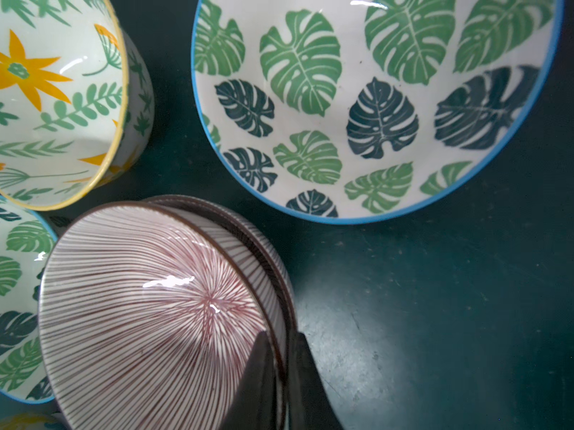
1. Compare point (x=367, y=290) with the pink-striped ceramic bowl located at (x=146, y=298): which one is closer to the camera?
pink-striped ceramic bowl located at (x=146, y=298)
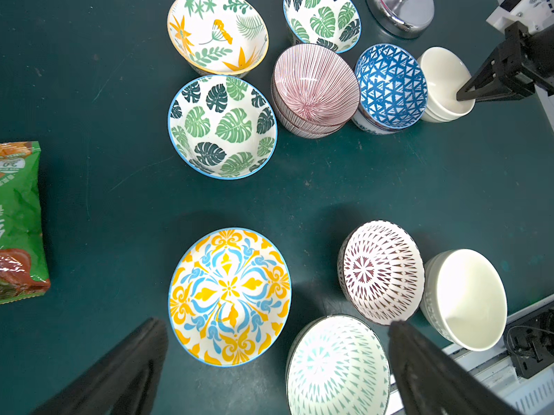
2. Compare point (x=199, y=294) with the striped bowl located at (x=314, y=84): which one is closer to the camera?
point (x=199, y=294)
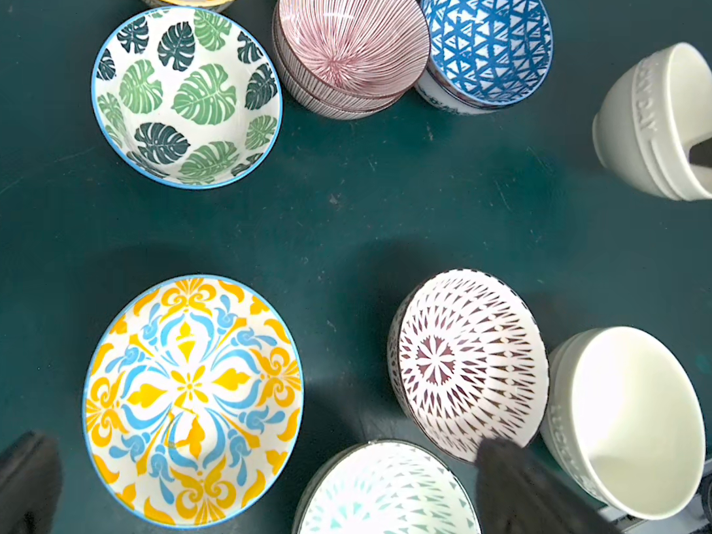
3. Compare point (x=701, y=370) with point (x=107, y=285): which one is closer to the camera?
point (x=107, y=285)
